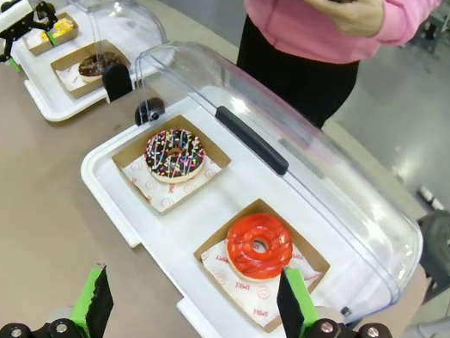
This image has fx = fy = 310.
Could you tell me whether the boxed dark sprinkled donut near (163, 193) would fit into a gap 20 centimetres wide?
yes
